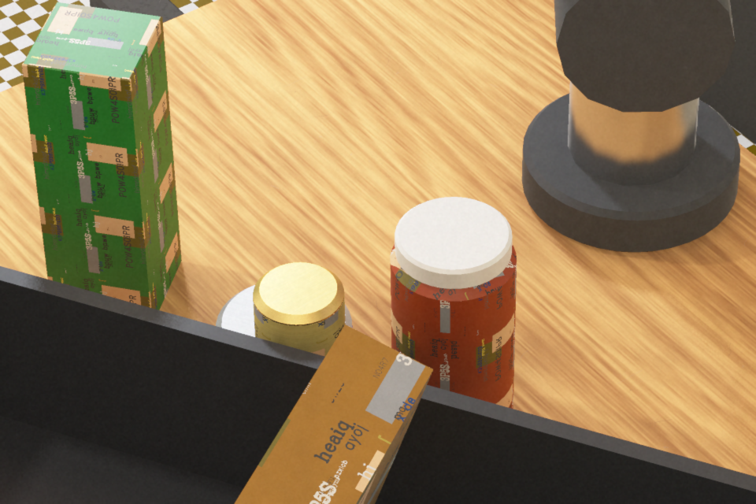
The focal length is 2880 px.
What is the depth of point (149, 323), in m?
1.665
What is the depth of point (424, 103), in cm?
200.4
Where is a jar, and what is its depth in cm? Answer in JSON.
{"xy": [457, 296], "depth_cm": 165.6}
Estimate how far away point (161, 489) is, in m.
1.725
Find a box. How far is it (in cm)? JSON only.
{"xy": [104, 152], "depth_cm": 174.8}
